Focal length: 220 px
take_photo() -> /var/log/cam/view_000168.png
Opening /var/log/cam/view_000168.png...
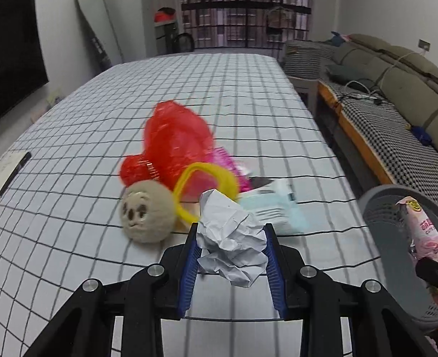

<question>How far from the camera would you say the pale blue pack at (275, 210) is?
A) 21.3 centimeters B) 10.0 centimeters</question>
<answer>A</answer>
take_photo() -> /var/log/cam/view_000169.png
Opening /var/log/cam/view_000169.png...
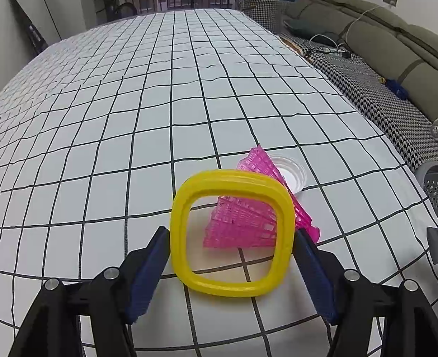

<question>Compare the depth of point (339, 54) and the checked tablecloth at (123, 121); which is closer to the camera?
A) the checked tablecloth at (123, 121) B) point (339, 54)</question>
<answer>A</answer>
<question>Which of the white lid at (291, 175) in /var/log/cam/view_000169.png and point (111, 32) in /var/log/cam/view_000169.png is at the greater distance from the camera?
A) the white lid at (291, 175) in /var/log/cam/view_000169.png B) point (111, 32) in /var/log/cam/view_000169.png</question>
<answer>B</answer>
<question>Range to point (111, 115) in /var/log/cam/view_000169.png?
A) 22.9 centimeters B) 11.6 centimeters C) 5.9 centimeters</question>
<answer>A</answer>
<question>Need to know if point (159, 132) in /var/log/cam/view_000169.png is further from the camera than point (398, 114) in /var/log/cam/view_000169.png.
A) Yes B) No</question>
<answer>B</answer>
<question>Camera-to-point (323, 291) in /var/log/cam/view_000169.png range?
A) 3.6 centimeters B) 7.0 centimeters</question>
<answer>B</answer>
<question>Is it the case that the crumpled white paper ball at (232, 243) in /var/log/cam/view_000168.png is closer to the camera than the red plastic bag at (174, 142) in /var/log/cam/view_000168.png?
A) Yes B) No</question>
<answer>A</answer>
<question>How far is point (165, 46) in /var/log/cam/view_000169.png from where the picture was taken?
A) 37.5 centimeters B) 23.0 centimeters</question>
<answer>A</answer>
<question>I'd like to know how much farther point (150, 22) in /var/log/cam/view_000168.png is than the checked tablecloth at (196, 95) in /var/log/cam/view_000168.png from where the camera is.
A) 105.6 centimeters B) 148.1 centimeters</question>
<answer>B</answer>
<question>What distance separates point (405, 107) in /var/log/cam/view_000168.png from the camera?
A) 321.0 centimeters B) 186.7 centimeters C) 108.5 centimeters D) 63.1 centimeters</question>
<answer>C</answer>
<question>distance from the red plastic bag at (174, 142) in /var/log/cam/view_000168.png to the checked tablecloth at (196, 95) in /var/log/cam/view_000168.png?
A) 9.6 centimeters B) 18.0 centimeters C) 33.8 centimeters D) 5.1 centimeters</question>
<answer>C</answer>
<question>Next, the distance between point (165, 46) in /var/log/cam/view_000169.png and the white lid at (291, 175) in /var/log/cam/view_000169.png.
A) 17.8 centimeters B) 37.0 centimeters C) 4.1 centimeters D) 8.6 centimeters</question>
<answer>B</answer>
